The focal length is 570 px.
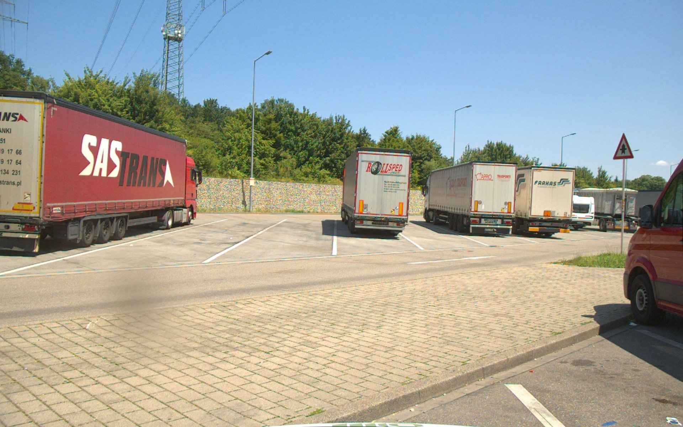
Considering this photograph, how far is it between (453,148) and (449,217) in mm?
32465

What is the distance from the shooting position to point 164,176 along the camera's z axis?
2488 centimetres

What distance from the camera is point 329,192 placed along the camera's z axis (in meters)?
55.7

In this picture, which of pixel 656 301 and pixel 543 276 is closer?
pixel 656 301

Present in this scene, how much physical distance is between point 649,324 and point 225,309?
5895 millimetres

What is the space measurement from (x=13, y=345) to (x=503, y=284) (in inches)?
322

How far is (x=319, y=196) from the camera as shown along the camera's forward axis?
5455 cm

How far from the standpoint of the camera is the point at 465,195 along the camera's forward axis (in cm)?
3330

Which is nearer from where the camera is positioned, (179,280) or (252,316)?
(252,316)

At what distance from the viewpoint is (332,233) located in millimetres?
28790

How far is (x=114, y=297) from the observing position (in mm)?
9151

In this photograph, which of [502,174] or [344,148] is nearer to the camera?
[502,174]

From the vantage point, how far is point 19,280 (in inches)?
446

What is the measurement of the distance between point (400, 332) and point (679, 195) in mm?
4058

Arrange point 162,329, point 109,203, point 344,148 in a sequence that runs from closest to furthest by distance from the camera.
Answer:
point 162,329 → point 109,203 → point 344,148

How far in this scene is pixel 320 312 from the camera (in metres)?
7.62

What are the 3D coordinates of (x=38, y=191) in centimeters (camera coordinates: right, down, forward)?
(-769, -45, 1433)

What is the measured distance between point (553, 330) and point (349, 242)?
16945 mm

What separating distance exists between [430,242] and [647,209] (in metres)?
18.3

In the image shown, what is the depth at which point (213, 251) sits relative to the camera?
18.2 metres

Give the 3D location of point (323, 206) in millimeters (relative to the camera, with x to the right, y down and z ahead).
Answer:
(-2238, -314, 54625)

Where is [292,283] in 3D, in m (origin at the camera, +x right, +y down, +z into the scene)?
(-1.05, 1.36, 11.14)

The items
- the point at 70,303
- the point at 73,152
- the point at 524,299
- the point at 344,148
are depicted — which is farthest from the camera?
the point at 344,148
